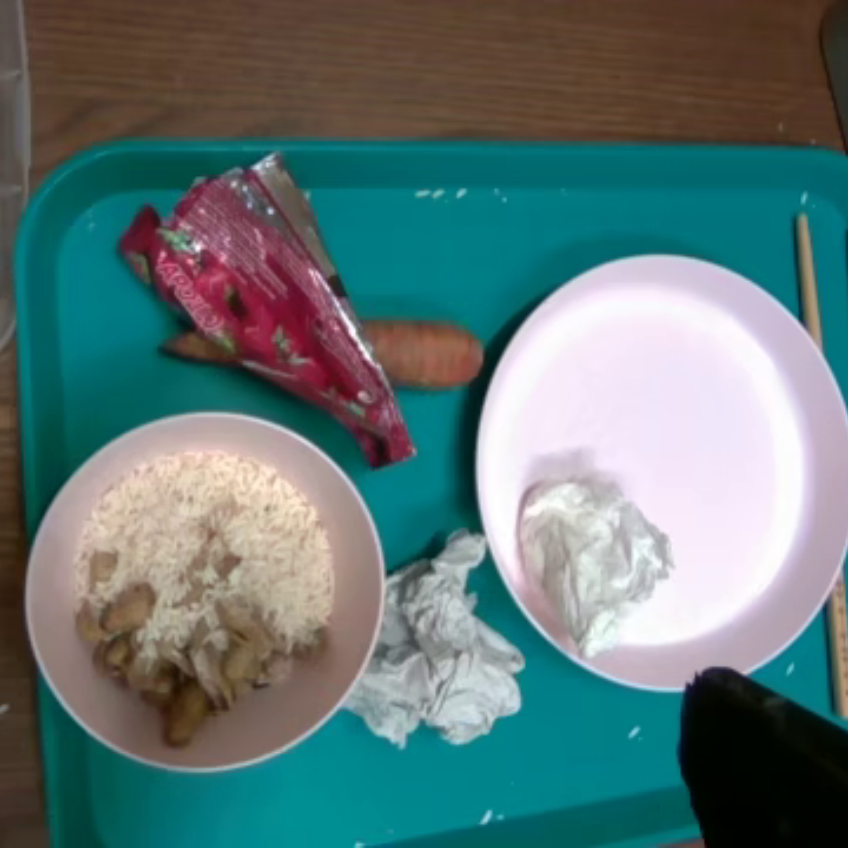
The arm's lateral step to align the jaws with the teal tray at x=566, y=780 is 11 centimeters right.
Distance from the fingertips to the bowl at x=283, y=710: 19 centimeters.
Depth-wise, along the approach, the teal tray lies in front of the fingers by 16 centimeters.
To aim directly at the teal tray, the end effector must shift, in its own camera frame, down.
